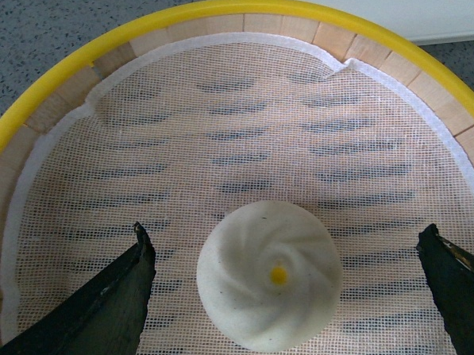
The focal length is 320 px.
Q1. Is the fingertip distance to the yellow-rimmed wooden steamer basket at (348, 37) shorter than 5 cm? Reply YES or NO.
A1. NO

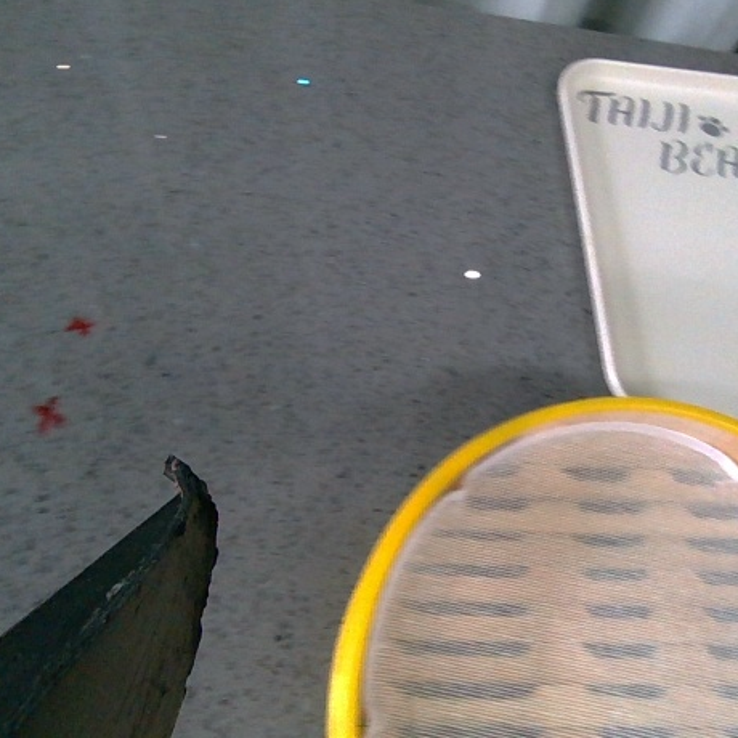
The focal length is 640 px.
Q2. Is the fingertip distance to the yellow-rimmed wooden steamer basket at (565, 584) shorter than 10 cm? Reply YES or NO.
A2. NO

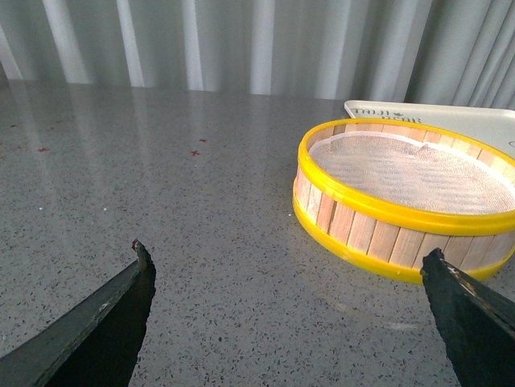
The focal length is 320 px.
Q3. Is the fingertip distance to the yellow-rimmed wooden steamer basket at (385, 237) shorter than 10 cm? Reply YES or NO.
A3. NO

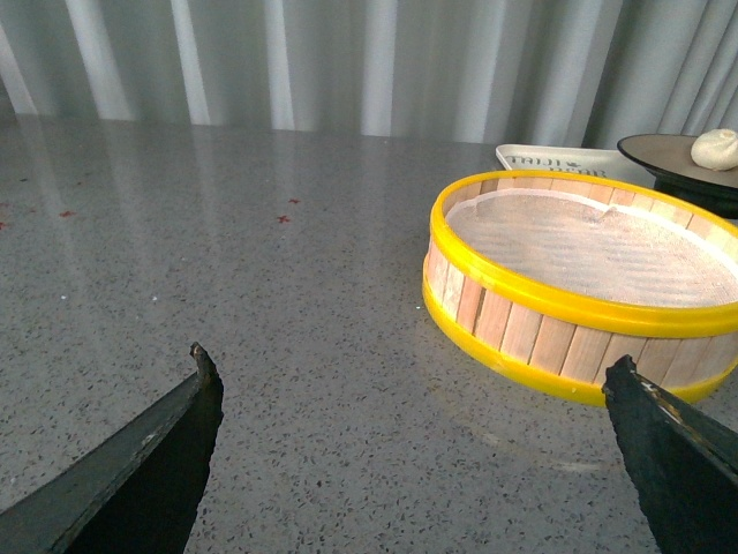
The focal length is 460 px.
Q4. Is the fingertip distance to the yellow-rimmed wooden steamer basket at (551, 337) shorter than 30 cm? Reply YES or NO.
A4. YES

